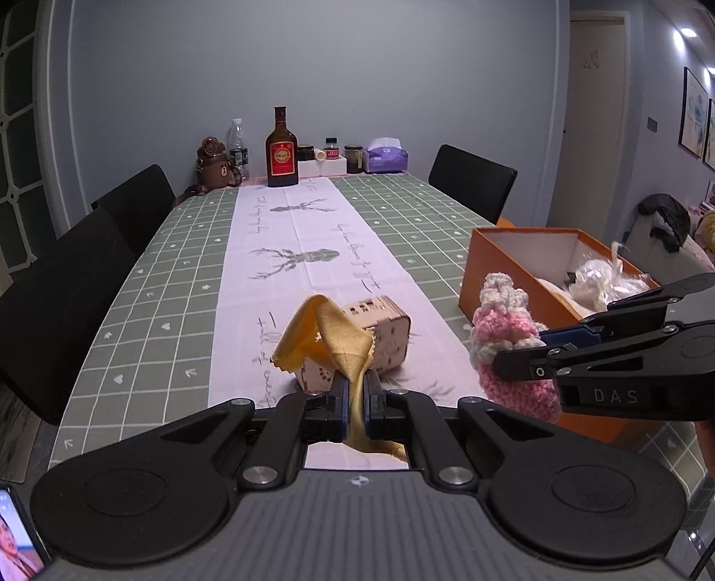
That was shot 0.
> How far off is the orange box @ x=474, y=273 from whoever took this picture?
408 mm
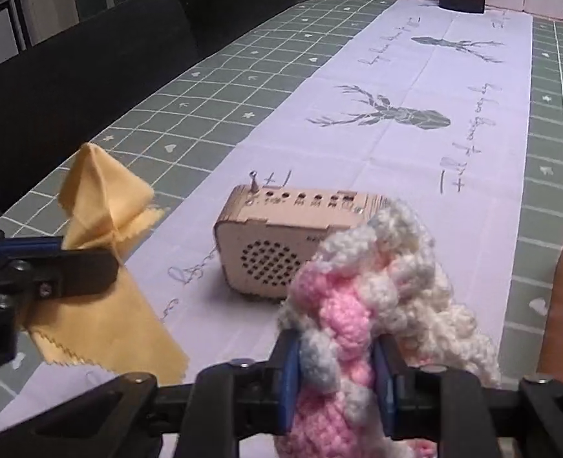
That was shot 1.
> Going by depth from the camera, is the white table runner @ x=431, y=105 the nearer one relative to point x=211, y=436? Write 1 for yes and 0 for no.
0
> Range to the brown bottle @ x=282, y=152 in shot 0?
915 mm
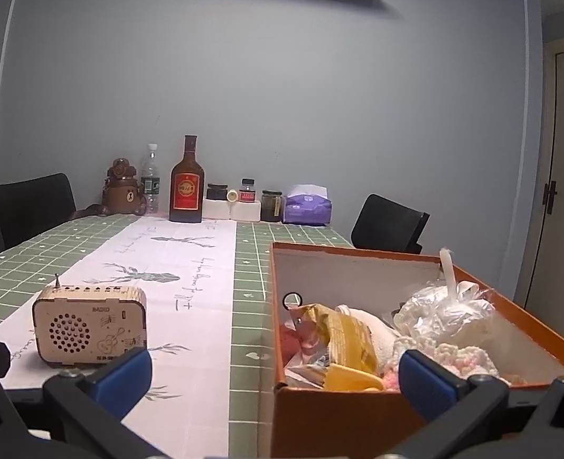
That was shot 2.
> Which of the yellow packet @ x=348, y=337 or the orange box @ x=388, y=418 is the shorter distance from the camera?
the orange box
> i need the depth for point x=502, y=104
1349 mm
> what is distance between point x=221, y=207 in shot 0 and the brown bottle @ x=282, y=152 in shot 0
259 mm
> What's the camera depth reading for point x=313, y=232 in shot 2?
1159 mm
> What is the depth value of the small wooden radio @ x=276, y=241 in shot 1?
308 mm
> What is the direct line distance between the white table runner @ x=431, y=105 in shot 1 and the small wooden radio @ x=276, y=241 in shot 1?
346 mm
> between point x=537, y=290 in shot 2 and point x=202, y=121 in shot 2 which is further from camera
point x=537, y=290 in shot 2
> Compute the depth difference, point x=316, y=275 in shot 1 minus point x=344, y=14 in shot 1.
-719 mm
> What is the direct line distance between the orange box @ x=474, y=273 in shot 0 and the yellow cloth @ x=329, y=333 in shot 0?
307 mm
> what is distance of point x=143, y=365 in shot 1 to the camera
197 mm
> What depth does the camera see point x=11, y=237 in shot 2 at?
728 mm
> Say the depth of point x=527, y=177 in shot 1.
431 mm
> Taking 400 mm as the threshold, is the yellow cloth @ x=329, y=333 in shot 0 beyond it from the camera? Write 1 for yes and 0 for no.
0
